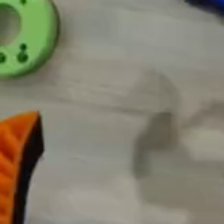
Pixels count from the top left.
Operator: does the surface at (166, 87) sit further than 10 inches away from the lens
Robot: yes
Operator: Estimate the camera's range to the surface at (73, 161). Reply in plain English.
Robot: The estimated depth of the surface at (73, 161) from the camera is 17.3 inches.
Operator: Estimate the distance between the camera and the surface at (53, 139). Reply in plain English.
Robot: The camera is separated from the surface at (53, 139) by 17.5 inches.
Operator: Is it more than 26 inches from the camera to the surface at (123, 171)?
Robot: no
